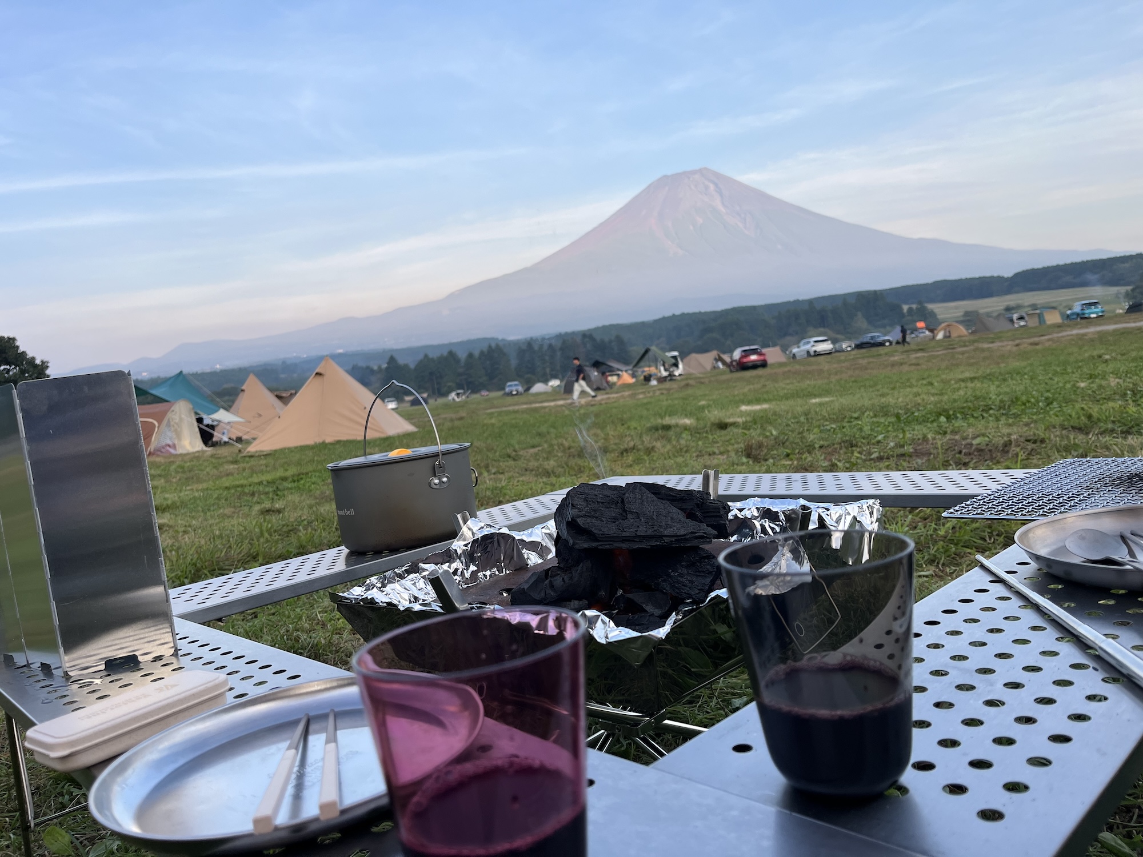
Question: How wide is the clear plastic tumbler at (828,653) from the gripper's point of view? (in centimetres) No need to be exact.
Answer: Something like 8 cm.

Question: For my lab report, what is the width of the mont-bell cooking pot? (in centimetres) No need to be exact.
Answer: Somewhere near 17 cm.

Question: How distant is the pot lid at (396,456) from the clear plastic tumbler at (828,653)? (in centimetres) No need to be exact.
Answer: approx 76 cm

Question: Please tell me the depth of the mont-bell cooking pot as seen from the camera. (in centimetres) No need to be exact.
Answer: About 120 cm from the camera.

Question: How long do you think the pot lid is? (in centimetres) No need to be exact.
Answer: Somewhere around 16 cm.

Question: Seen from the camera, which is farther off, the pot lid or the clear plastic tumbler at (828,653)?
Answer: The pot lid is further away.

Question: How long is the clear plastic tumbler at (828,653)? (in centimetres) No need to be exact.
Answer: Looks like 13 cm.

